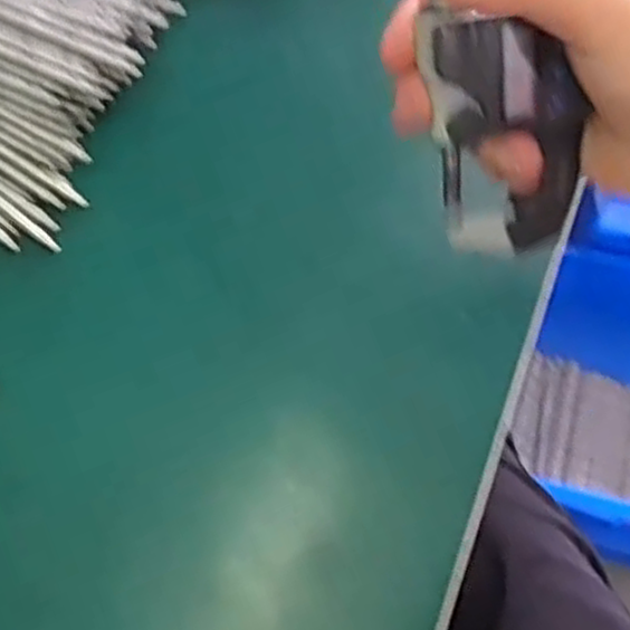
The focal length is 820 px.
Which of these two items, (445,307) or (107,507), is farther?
(445,307)

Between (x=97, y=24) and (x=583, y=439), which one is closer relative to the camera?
(x=97, y=24)

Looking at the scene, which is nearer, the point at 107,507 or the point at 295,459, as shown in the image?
the point at 107,507

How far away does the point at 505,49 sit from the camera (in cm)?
25.8

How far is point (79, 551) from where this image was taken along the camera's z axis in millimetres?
333

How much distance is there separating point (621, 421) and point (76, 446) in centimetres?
72.5

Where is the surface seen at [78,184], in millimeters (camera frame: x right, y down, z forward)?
(-109, -60, 382)

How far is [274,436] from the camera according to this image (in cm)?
38.1

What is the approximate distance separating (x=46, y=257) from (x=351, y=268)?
140 millimetres

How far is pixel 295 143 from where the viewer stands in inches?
15.72

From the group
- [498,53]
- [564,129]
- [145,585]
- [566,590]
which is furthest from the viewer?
[566,590]

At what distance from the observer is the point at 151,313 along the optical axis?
0.38 m

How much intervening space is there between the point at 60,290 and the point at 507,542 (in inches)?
12.28

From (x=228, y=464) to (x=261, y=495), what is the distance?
0.068 feet

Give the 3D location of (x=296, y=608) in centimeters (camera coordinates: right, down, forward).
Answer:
(-0.8, 12.8, 36.1)

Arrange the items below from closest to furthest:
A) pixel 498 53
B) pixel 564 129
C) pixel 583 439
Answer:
pixel 498 53 < pixel 564 129 < pixel 583 439

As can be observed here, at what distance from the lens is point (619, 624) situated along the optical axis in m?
0.50

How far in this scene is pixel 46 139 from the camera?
14.87 inches

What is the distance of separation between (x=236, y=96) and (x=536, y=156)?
185 mm

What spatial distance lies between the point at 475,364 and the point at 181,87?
0.20 metres

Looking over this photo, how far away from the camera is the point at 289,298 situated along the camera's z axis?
390mm

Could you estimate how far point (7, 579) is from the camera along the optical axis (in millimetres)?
317

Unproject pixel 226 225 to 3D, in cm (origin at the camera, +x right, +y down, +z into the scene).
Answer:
(-4.2, -4.3, 39.1)
